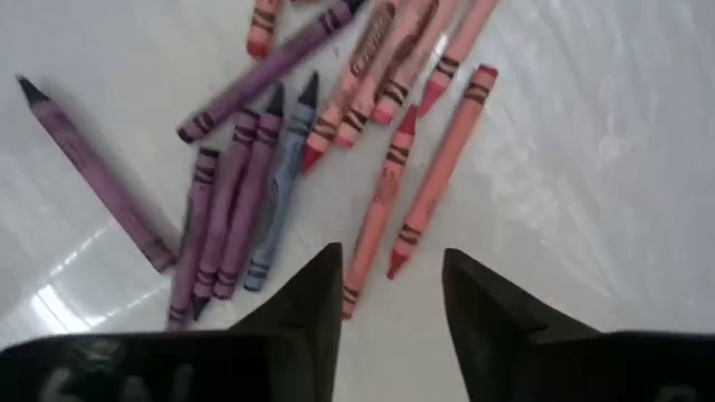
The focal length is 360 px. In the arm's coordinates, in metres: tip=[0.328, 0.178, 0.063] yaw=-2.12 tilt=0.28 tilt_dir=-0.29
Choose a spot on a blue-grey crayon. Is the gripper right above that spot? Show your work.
Blue-grey crayon: pixel (298, 126)
Going straight down, the gripper lands at: (394, 239)
Gap right in the image ≈ -0.037 m
Gap up in the image ≈ 0.045 m
Image right, in the arm's axes = (cos(yaw), sin(yaw)) = (cos(-2.12), sin(-2.12)) = (-0.522, -0.853)
Image up, in the arm's axes = (-sin(yaw), cos(yaw)) = (0.853, -0.522)
Move = gap right * image right + gap up * image up = -0.037 * (-0.522, -0.853) + 0.045 * (0.853, -0.522) = (0.058, 0.008) m
Target = tip + move = (0.328, 0.178) + (0.058, 0.008) = (0.386, 0.186) m
Distance to move = sqrt(0.058^2 + 0.008^2) = 0.059 m
Lined up (within 0.02 m)? 0.059 >= 0.02, so no
